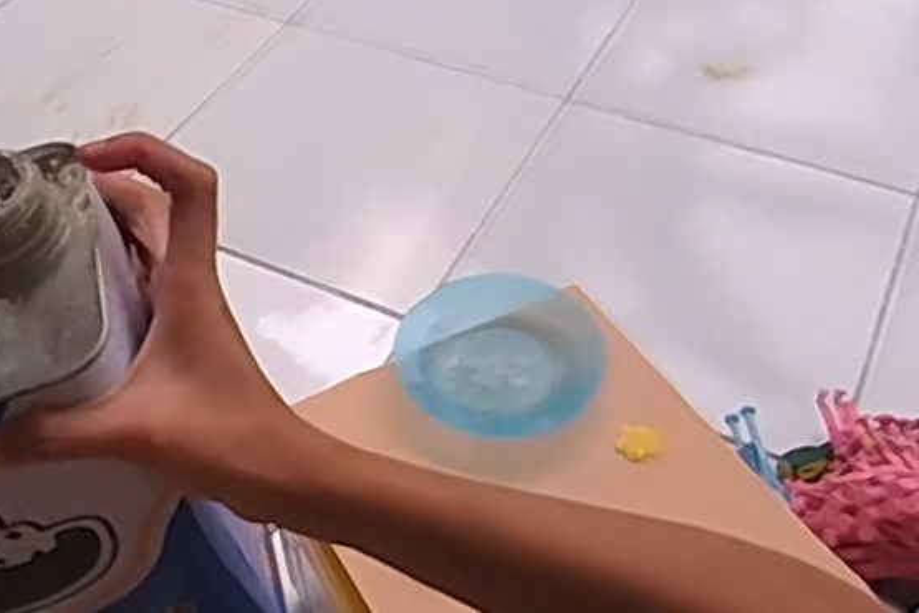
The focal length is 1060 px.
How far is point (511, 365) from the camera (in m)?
0.67
